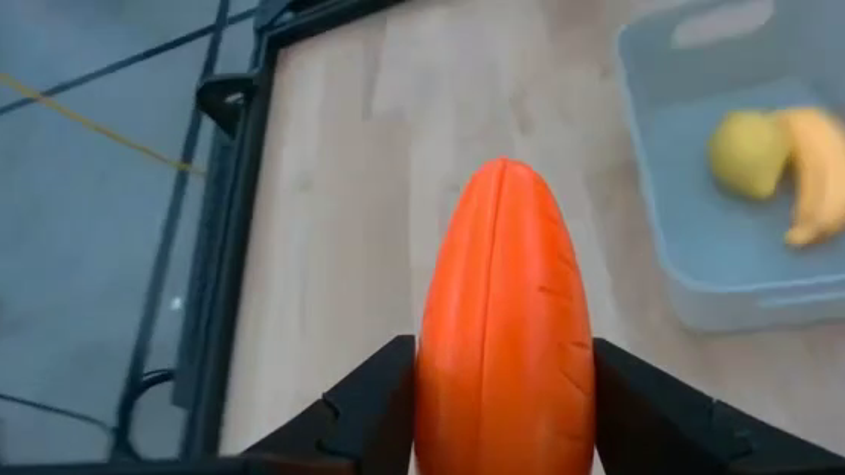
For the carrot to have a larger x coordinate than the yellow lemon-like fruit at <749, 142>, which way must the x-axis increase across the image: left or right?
Left.
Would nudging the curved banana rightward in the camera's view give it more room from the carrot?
Yes.
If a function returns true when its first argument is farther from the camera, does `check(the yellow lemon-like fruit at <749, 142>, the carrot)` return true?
Yes.
